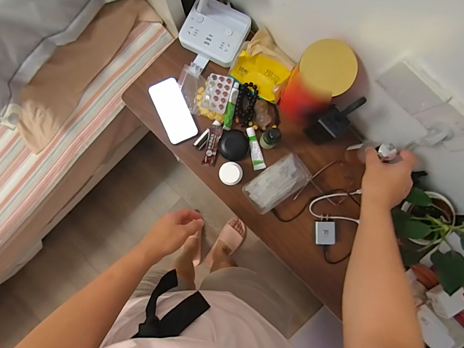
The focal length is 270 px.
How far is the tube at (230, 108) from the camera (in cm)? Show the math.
Edge pixels: (236, 81), (226, 130)
Real span across the line of sight ~ 11.7 cm
Span in pixels = sqrt((236 - 226)**2 + (130 - 81)**2) = 50 px
Distance from the camera = focal length * real span / span in pixels = 270 * 11.7 / 50 = 63.2 cm
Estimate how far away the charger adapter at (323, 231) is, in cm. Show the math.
Edge pixels: (325, 221), (325, 245)
Real span across the line of sight ~ 5.6 cm
Span in pixels = 245 - 221 = 24 px
Distance from the camera = focal length * real span / span in pixels = 270 * 5.6 / 24 = 63.0 cm
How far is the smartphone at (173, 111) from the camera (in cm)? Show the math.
Edge pixels: (160, 82), (186, 140)
Real span across the line of sight ~ 15.4 cm
Span in pixels = sqrt((186 - 160)**2 + (140 - 82)**2) = 64 px
Distance from the camera = focal length * real span / span in pixels = 270 * 15.4 / 64 = 65.0 cm
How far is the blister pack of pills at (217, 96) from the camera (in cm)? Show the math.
Edge pixels: (221, 75), (211, 110)
Real span across the line of sight ~ 8.5 cm
Span in pixels = sqrt((221 - 211)**2 + (110 - 75)**2) = 36 px
Distance from the camera = focal length * real span / span in pixels = 270 * 8.5 / 36 = 63.8 cm
